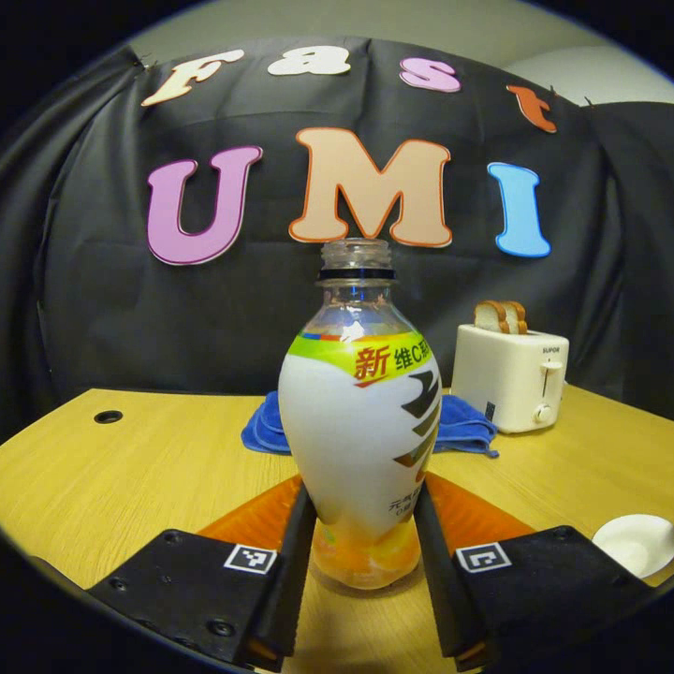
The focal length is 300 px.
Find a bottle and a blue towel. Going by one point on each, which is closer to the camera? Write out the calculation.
Bottle: pixel (359, 375), depth ≈ 8.3 cm
Blue towel: pixel (467, 432), depth ≈ 37.9 cm
Compare the depths: 8.3 < 37.9
Answer: bottle
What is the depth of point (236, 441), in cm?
35.6
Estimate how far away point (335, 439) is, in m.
0.086
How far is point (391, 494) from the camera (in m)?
0.096
